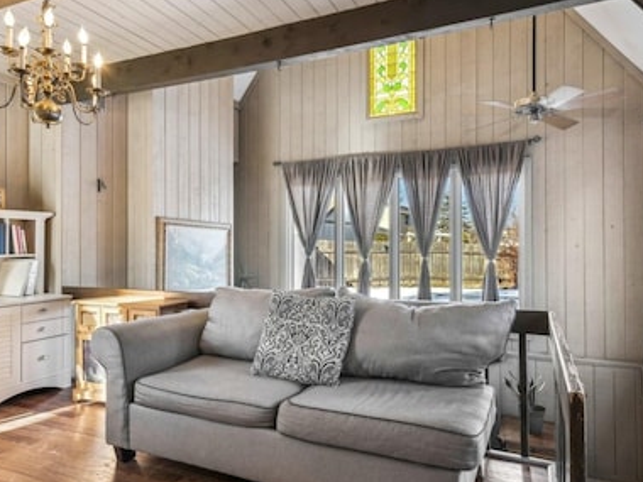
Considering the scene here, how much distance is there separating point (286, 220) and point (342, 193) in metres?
0.86

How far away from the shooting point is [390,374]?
253 cm

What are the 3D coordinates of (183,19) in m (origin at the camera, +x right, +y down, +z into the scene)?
(-0.92, -1.49, 3.23)

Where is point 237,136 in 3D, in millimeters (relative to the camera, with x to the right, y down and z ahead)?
(-1119, -1411, 6452)

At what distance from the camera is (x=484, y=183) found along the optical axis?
16.3 feet

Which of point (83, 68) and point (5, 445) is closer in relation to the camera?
point (83, 68)

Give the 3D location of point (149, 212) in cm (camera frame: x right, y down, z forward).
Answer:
(-172, -29, 483)

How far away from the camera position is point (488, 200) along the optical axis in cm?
496

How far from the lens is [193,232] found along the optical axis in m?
5.27

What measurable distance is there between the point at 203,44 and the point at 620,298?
14.0 ft

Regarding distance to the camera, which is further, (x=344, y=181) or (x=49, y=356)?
(x=344, y=181)

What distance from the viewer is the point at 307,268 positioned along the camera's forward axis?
19.4 feet

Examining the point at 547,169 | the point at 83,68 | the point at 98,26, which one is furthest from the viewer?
the point at 547,169

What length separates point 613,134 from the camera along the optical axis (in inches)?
176

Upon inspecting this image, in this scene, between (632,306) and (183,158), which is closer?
(632,306)

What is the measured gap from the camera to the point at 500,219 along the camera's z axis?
16.0 feet

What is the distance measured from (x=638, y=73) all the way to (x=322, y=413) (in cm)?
429

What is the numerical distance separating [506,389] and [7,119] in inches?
212

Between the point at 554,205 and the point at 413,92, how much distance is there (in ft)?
6.44

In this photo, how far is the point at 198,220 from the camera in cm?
536

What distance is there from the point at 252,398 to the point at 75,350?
98.9 inches

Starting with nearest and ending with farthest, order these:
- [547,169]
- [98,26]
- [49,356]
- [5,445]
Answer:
[5,445] < [98,26] < [49,356] < [547,169]

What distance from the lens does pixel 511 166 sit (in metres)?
4.85
